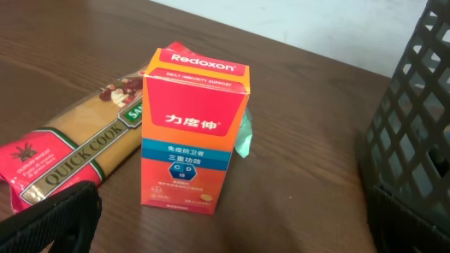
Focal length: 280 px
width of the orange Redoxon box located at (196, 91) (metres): 0.07
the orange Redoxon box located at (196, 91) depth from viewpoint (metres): 0.18
